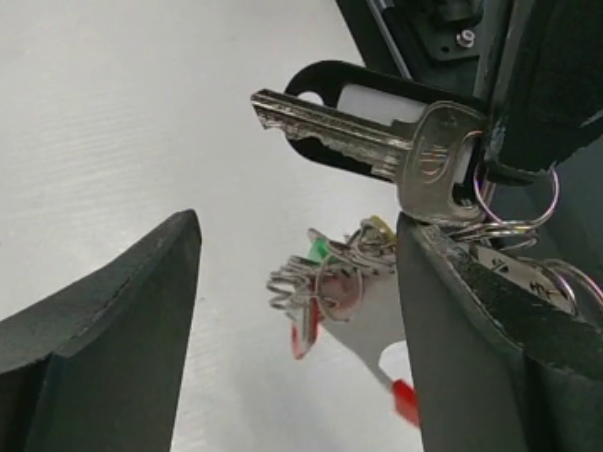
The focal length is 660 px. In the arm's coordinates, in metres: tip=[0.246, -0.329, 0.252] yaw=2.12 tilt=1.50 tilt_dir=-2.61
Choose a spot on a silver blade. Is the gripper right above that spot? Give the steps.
Silver blade: at (368, 141)
Spot straight below the gripper: (294, 227)
Offset right in the image ≈ 0.009 m
Offset up in the image ≈ 0.003 m
Image right, in the arm's axes = (cos(yaw), sin(yaw)) = (cos(2.12), sin(2.12)) = (-0.522, 0.853)
Image up, in the arm's axes = (-sin(yaw), cos(yaw)) = (-0.853, -0.522)
Move = offset right · image right + offset up · image up = 0.009 · (-0.522, 0.853) + 0.003 · (-0.853, -0.522) = (-0.007, 0.006) m
Goal = tip + move = (0.246, -0.329) + (-0.007, 0.006) = (0.239, -0.323) m
Distance to move = √((-0.007)² + 0.006²) = 0.009 m
Lined up (within 0.02 m)? 0.009 < 0.02, so yes
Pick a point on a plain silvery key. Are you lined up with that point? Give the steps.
Plain silvery key: at (424, 153)
Spot straight below the gripper: (294, 227)
Offset right in the image ≈ 0.019 m
Offset up in the image ≈ 0.001 m
Image right, in the arm's axes = (cos(yaw), sin(yaw)) = (cos(2.12), sin(2.12)) = (-0.522, 0.853)
Image up, in the arm's axes = (-sin(yaw), cos(yaw)) = (-0.853, -0.522)
Move = offset right · image right + offset up · image up = 0.019 · (-0.522, 0.853) + 0.001 · (-0.853, -0.522) = (-0.011, 0.016) m
Goal = tip + move = (0.246, -0.329) + (-0.011, 0.016) = (0.235, -0.313) m
Distance to move = √((-0.011)² + 0.016²) = 0.019 m
Lined up (within 0.02 m)? 0.019 < 0.02, so yes
